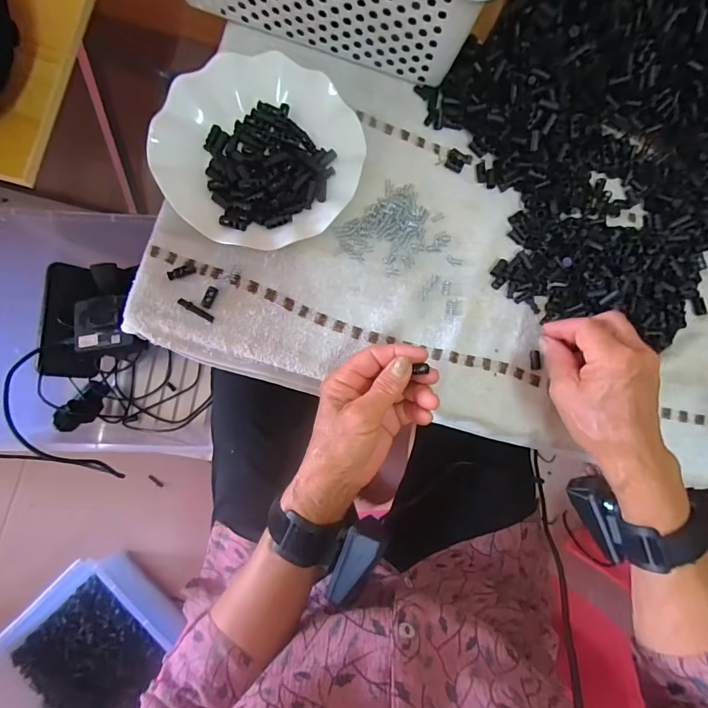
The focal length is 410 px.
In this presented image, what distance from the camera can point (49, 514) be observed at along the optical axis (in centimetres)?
82.7

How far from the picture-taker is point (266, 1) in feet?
1.214

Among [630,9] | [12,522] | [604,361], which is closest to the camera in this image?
[604,361]

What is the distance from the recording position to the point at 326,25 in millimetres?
376

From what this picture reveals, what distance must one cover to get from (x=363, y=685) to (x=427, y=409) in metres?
0.195

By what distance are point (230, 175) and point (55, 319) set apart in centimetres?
40.9

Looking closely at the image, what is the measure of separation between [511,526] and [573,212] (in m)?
0.342

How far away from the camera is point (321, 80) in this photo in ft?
1.274

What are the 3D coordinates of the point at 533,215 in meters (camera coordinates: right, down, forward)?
(0.178, -0.138, 0.405)

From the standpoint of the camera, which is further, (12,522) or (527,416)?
(12,522)

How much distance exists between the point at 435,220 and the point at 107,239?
1.788 ft

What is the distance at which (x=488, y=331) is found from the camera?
396 millimetres

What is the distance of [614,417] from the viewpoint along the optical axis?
0.297 metres

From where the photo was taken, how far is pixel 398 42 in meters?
0.371

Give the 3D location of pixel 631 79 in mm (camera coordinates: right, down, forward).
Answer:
(271, -268, 398)

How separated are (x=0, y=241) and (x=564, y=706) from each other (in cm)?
74.9

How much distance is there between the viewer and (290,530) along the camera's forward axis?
1.049ft

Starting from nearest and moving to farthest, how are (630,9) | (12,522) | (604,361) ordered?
(604,361) < (630,9) < (12,522)

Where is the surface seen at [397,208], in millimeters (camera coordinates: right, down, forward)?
(42, -140, 394)

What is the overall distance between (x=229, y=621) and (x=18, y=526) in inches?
29.47

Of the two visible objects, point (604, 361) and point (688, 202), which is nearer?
point (604, 361)

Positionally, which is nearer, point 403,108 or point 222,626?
point 222,626

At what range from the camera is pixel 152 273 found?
14.55 inches
